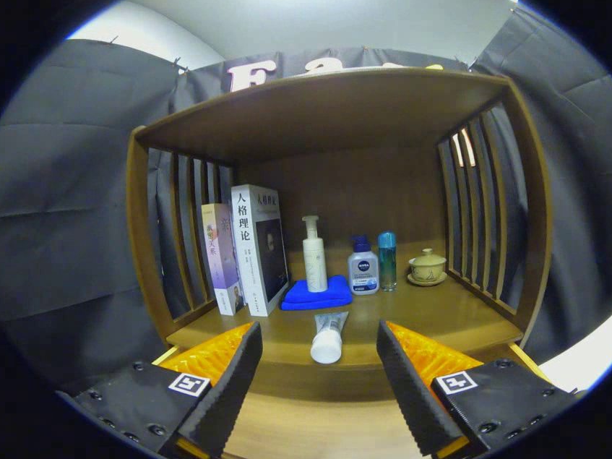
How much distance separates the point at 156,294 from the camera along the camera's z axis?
303 mm

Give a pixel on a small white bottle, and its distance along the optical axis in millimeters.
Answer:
[363, 266], 453 millimeters

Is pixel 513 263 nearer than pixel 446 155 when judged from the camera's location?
No

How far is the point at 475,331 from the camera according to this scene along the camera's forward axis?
0.773 feet

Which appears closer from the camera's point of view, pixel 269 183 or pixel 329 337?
pixel 329 337

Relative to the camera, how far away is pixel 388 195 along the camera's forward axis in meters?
0.54

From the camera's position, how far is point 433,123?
0.35 m

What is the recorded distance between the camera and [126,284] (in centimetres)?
64.0

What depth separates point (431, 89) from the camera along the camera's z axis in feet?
0.75

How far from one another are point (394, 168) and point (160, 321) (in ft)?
2.00

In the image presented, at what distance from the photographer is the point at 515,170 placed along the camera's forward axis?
720 millimetres

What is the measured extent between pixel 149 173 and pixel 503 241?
44.54 inches

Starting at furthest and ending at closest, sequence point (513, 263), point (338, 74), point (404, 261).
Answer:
1. point (513, 263)
2. point (404, 261)
3. point (338, 74)

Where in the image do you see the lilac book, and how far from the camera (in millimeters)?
(221, 255), 398 millimeters

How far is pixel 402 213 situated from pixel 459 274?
215 millimetres

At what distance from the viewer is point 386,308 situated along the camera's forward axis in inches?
14.99

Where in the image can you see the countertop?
(433, 316)

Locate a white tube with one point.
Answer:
(329, 337)

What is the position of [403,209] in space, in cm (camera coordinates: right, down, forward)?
(23.4, -5.5, 53.5)

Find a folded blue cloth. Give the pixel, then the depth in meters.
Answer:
(317, 300), 0.420 meters

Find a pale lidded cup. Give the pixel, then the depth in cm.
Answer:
(428, 266), 43.4 cm

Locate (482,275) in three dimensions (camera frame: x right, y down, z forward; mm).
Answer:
(309, 94, 325)

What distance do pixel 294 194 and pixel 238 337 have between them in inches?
19.56
